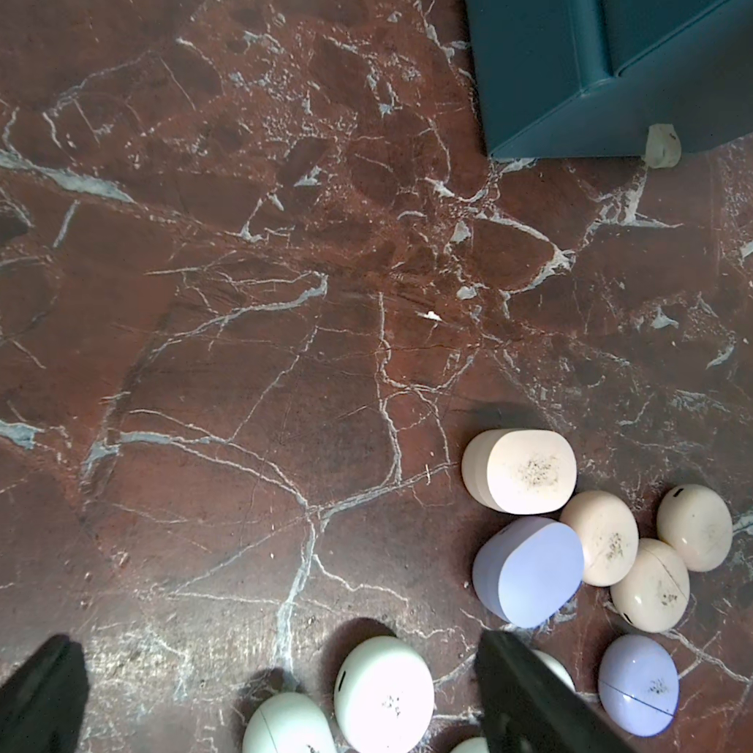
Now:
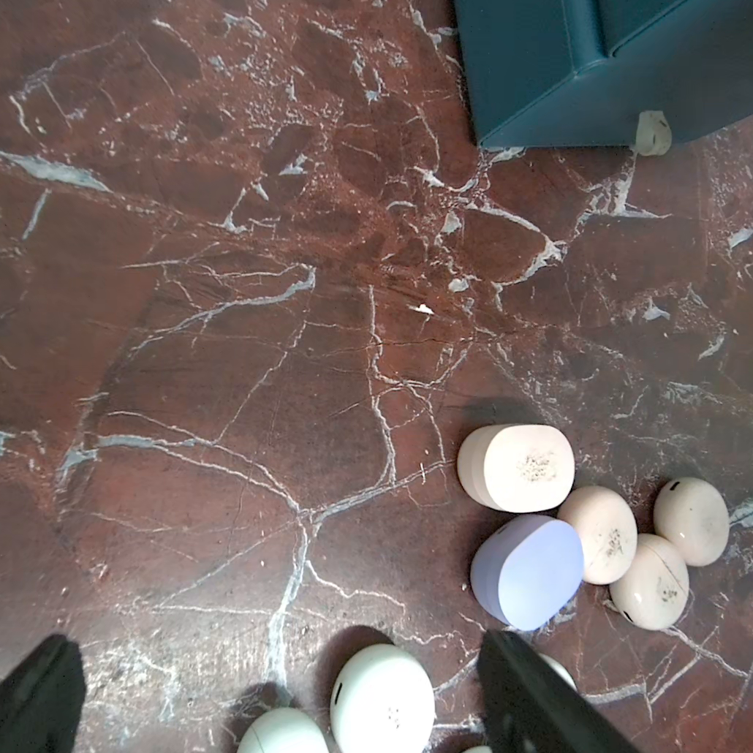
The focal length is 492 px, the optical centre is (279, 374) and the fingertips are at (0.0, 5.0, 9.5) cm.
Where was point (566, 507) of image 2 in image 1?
[568, 510]
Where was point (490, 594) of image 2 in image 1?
[490, 592]
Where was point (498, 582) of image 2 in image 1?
[498, 581]
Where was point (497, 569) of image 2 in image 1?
[497, 568]
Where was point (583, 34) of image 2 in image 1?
[590, 55]
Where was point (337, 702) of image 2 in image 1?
[340, 689]
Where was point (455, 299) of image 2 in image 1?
[463, 306]
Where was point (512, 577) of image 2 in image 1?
[512, 576]
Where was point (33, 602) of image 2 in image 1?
[59, 585]
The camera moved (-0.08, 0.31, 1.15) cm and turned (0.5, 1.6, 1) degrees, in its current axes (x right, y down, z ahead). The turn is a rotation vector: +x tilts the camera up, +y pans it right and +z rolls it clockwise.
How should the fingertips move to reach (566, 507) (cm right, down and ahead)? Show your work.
Match in image 1: (568, 510)
Lens distortion: small, but non-square pixels can throw off triangulation
Depth by eye ≈ 27.3 cm
Right of the camera ≈ 16.0 cm
Down from the camera ≈ 6.9 cm
Offset = (right, down, depth) − fingertips = (16.0, 6.9, 27.3) − (0.0, 5.0, 9.5) = (16.0, 1.9, 17.8) cm
Would the fingertips close on that exact spot? no
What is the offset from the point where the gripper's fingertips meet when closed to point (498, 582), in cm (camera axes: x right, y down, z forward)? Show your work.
Match in image 1: (498, 581)
Lens distortion: small
With the camera's turn undone = (498, 581) rotated by (-0.5, -1.6, -1) degrees = (486, 580)
Shift in x = 486 − 498 = -12 px
Pixels from centre = 486 − 279 = 207 px
Depth = (focal length × move right − pixels from centre × move ahead) ÷ shift = (492 × (-0.08) − 207 × 1.15) ÷ (-12) = (-39.36 − 238.05) ÷ (-12) = -277.41 ÷ (-12) = 23.1 cm
Right of the camera ≈ 10.3 cm
Down from the camera ≈ 9.1 cm
Offset = (right, down, depth) − fingertips = (10.3, 9.1, 23.1) − (0.0, 5.0, 9.5) = (10.3, 4.1, 13.6) cm
Would the fingertips close on that exact spot? no
